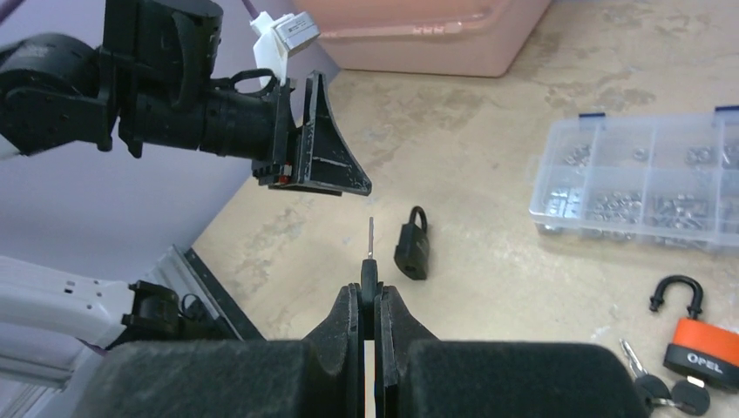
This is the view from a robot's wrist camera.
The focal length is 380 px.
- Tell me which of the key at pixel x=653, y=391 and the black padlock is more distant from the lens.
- The black padlock.
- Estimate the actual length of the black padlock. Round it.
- 3 inches.
